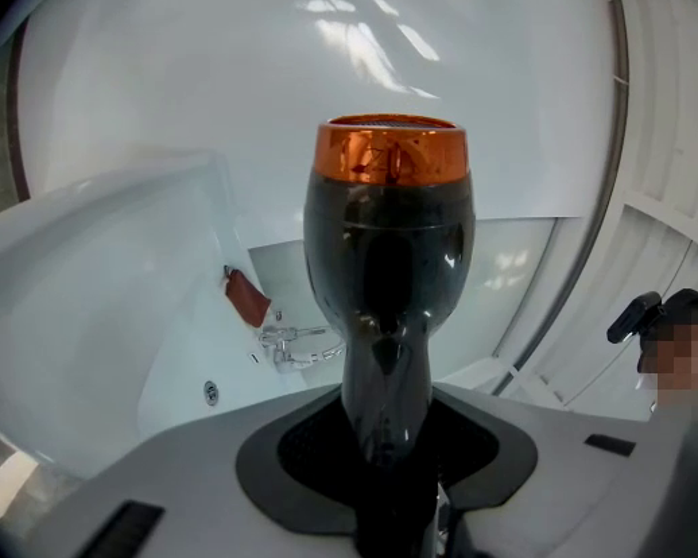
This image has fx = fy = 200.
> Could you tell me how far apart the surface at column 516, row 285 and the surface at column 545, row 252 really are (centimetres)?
about 38.0 cm
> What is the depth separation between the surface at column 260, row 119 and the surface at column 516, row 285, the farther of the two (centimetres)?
about 93.1 cm
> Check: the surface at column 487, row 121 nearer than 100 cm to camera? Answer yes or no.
yes
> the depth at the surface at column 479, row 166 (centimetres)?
about 55.2 cm
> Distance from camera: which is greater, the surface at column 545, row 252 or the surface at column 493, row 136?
the surface at column 545, row 252
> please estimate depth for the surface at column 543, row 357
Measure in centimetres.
about 147.1 cm
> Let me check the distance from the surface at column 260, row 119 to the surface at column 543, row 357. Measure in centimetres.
about 276.5 cm
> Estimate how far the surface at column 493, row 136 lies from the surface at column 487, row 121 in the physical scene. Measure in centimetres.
about 6.0 cm
